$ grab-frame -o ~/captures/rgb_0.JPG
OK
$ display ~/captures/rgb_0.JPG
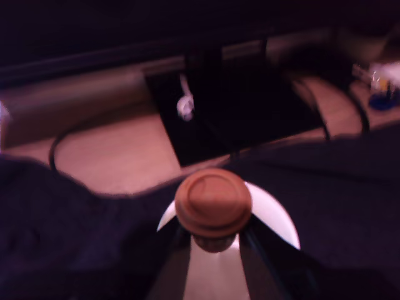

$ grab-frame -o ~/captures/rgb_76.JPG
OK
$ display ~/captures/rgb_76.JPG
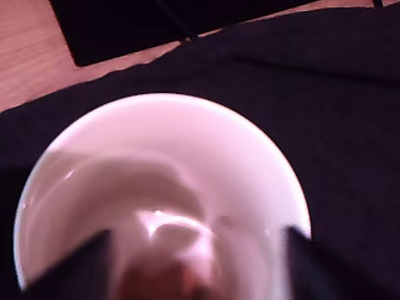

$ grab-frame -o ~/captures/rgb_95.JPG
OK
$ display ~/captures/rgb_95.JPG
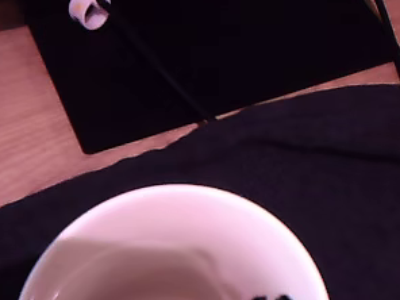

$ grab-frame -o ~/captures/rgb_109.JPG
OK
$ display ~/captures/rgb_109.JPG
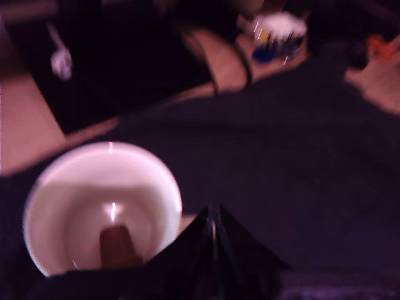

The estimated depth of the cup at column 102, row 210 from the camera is 20.8 cm.
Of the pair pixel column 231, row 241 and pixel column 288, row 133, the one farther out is pixel column 288, row 133.
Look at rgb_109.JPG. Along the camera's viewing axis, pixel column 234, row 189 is 25.8 cm out.
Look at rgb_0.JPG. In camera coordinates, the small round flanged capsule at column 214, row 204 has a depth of 10.6 cm.
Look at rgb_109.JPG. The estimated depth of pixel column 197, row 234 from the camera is 9.9 cm.
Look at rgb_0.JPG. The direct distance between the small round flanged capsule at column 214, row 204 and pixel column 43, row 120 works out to 30.6 cm.
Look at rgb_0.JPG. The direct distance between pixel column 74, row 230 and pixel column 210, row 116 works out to 18.5 cm.
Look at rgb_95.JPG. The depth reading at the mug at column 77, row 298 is 17.5 cm.
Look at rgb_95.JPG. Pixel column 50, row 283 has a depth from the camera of 16.1 cm.
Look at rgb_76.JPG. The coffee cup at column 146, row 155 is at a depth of 18.8 cm.
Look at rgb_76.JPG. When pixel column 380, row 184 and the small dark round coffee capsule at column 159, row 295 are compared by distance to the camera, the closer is the small dark round coffee capsule at column 159, row 295.
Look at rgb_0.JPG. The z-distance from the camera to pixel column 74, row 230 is 22.8 cm.
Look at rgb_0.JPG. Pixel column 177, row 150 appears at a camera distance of 30.1 cm.
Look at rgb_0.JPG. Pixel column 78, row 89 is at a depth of 36.2 cm.
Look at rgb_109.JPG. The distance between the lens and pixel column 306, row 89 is 31.6 cm.
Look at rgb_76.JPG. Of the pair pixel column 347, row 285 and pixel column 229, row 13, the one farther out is pixel column 229, row 13.
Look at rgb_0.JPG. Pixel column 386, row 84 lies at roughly 36.9 cm from the camera.
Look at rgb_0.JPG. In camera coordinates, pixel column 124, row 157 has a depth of 30.2 cm.
